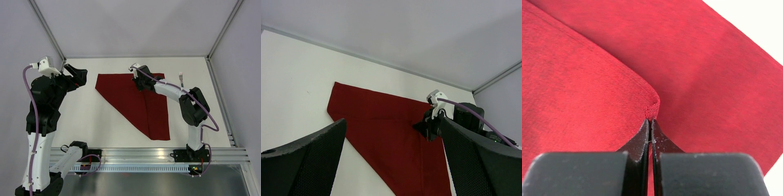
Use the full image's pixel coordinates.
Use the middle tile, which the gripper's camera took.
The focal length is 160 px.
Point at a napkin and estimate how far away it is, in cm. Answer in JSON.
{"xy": [383, 139], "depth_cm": 58.3}
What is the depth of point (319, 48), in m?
0.647
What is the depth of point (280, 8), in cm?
54.5
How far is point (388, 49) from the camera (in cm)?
72.9
